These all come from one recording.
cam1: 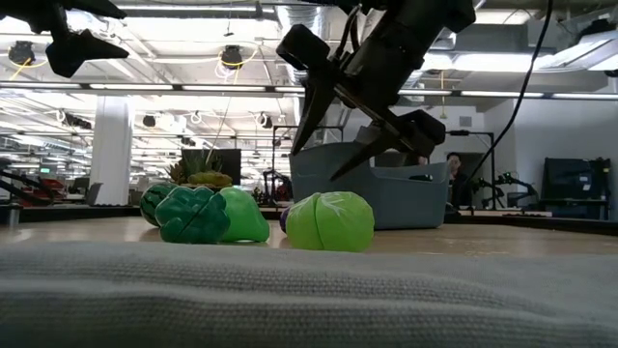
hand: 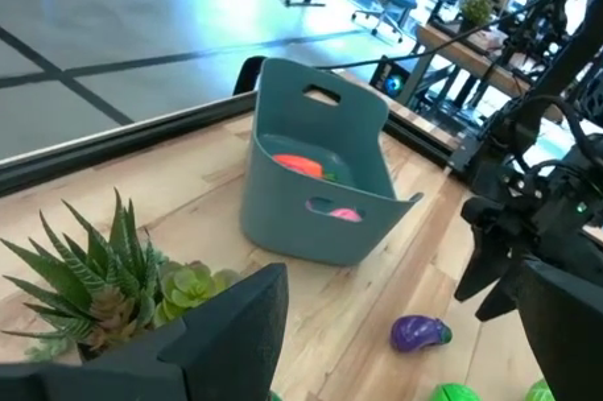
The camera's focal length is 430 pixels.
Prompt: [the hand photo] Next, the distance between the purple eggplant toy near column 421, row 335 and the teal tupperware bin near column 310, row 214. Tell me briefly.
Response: I'd say 6.4 inches.

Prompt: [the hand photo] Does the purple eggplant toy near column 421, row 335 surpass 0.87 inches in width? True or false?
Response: true

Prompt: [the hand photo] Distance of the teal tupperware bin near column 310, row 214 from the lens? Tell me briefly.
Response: Roughly 16.5 inches from the viewpoint.

